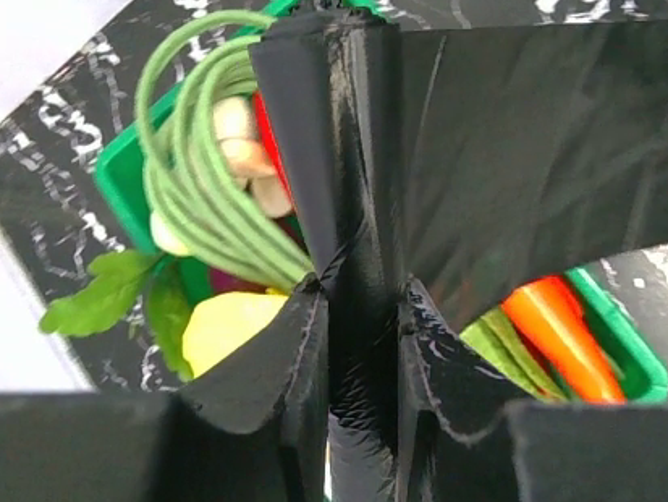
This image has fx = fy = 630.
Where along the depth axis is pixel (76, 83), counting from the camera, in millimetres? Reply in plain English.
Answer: Pixel (76, 83) appears at a camera distance of 574 mm.
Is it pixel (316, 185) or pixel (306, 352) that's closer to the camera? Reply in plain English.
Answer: Of pixel (316, 185) and pixel (306, 352), the camera is closer to pixel (306, 352).
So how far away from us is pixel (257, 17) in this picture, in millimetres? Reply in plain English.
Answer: From where the picture was taken, pixel (257, 17) is about 441 mm away.
